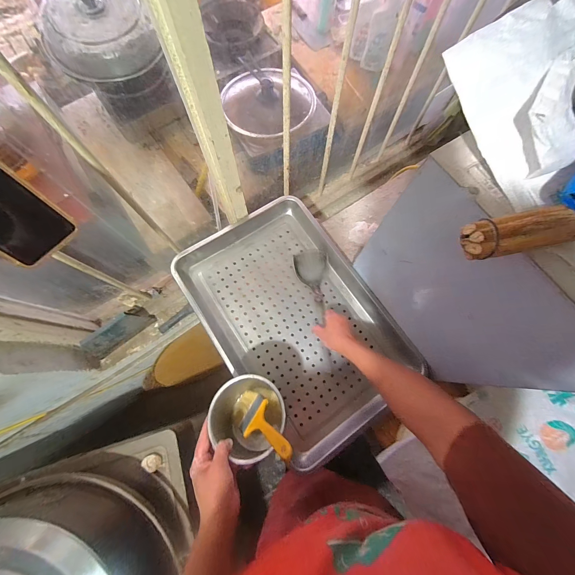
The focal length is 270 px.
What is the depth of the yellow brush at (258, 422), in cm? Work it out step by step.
Edges: (252, 390), (288, 463)
Actual size parallel to the image plane: about 14.4 cm
Apparent size = sqrt((288 - 252)^2 + (463 - 390)^2) = 81 px
Depth = focal length * actual size / apparent size = 270 * 14.4 / 81 = 48.0 cm
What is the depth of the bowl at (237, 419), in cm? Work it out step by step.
Edges: (247, 374), (247, 466)
Actual size parallel to the image plane: about 17.6 cm
Apparent size = 466 - 374 = 92 px
Depth = focal length * actual size / apparent size = 270 * 17.6 / 92 = 51.7 cm
